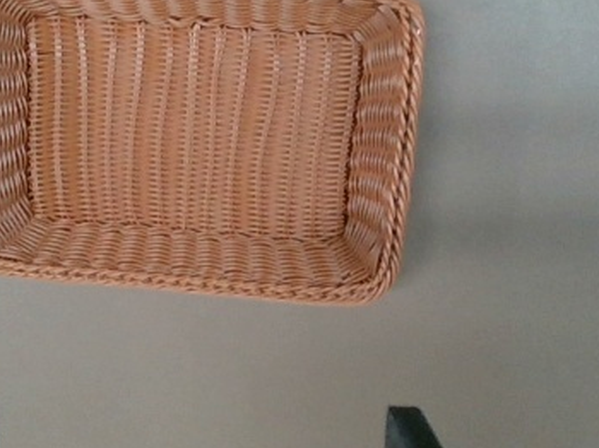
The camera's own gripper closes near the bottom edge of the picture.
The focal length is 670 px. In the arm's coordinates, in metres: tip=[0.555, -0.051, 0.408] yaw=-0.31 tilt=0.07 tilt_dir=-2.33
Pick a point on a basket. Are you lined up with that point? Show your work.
Basket: at (177, 125)
Spot straight below the gripper: (236, 191)
Error right in the image ≈ -0.048 m
Error up in the image ≈ 0.057 m
Image right, in the arm's axes = (cos(yaw), sin(yaw)) = (cos(-0.31), sin(-0.31)) = (0.952, -0.305)
Image up, in the arm's axes = (-sin(yaw), cos(yaw)) = (0.305, 0.952)
Move = error right × image right + error up × image up = -0.048 × (0.952, -0.305) + 0.057 × (0.305, 0.952) = (-0.028, 0.069) m
Goal = tip + move = (0.555, -0.051) + (-0.028, 0.069) = (0.527, 0.018) m
Length of the move = √((-0.028)² + 0.069²) = 0.074 m
Lined up (within 0.02 m)? 0.074 ≥ 0.02, so no
